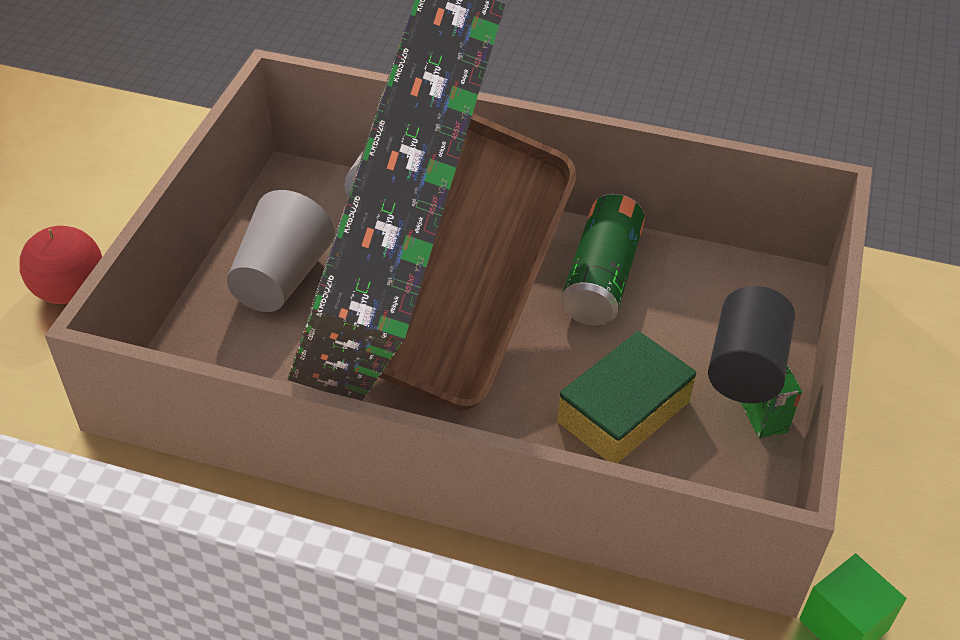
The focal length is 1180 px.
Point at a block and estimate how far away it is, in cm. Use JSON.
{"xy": [852, 603], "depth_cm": 84.9}
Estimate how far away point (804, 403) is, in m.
1.03
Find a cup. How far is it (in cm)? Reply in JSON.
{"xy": [279, 249], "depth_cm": 105.3}
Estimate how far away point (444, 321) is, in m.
1.03
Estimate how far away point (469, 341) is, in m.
1.03
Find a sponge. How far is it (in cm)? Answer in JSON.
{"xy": [625, 397], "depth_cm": 97.9}
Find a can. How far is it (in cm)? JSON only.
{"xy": [603, 260], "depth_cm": 107.1}
